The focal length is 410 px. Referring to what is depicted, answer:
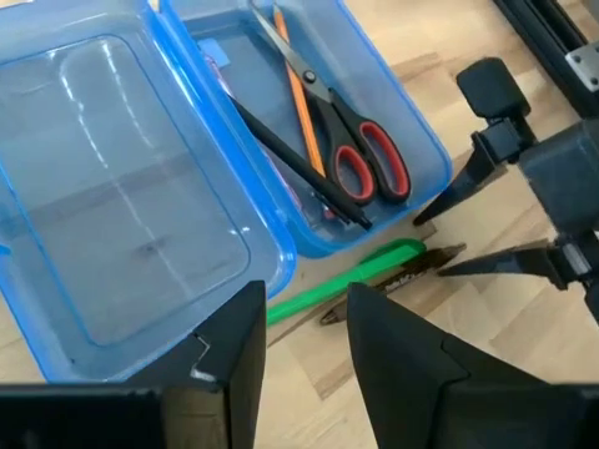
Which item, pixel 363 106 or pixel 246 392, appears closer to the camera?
pixel 246 392

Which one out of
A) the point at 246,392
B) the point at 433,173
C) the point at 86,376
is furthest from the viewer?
the point at 433,173

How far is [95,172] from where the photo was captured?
0.818ft

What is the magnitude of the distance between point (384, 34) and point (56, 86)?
292 mm

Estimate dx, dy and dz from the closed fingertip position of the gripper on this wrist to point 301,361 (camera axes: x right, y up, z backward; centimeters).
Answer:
(-0.1, -7.1, -16.1)

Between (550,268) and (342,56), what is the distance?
0.750ft

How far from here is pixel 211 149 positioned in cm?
27.8

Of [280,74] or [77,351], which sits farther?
[280,74]

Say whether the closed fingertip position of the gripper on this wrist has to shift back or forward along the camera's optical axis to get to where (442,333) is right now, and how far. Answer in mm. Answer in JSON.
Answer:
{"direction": "back", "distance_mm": 33}

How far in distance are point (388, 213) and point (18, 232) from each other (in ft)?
0.822

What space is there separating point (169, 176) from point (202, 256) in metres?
0.060

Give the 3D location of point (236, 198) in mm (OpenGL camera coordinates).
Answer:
(-44, 17, -274)

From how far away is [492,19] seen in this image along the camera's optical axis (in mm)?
468

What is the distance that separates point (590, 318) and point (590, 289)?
14.5 centimetres

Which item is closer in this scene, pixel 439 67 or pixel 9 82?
pixel 9 82

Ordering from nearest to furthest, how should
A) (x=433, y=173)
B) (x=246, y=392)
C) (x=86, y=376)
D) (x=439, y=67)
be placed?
(x=246, y=392) < (x=86, y=376) < (x=433, y=173) < (x=439, y=67)

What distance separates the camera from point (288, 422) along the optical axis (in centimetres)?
25.2

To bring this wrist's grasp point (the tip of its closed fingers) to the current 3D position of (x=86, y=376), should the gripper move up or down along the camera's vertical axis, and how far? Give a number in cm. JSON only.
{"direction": "down", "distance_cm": 6.1}

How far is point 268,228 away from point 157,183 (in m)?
0.080

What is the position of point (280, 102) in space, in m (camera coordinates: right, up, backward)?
(-0.016, 0.097, -0.322)

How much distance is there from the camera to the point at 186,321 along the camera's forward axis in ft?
0.796

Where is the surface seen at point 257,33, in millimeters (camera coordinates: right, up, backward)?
(-36, 160, -336)

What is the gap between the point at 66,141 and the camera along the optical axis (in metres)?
0.248

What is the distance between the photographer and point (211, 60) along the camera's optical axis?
31.0cm

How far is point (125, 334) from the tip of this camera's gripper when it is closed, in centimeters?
15.9

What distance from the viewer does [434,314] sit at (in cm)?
30.5

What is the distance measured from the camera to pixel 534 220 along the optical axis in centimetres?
38.8
